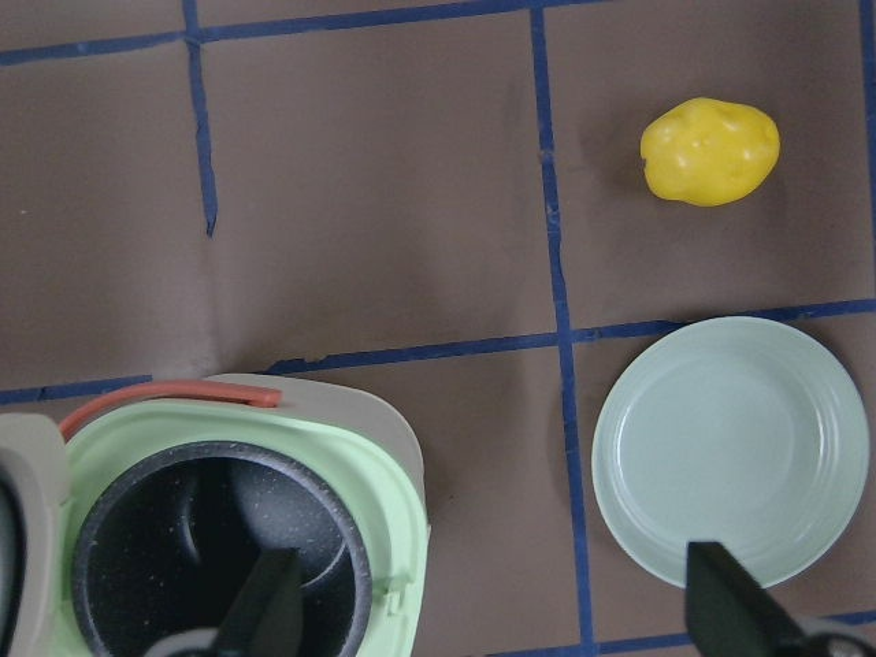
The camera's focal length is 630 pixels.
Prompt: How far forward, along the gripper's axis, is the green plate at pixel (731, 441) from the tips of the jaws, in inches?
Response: About 11.8 in

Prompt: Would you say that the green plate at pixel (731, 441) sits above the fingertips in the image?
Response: Yes

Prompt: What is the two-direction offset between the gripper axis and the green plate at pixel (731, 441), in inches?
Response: Right by 7.8 in, then down by 2.1 in

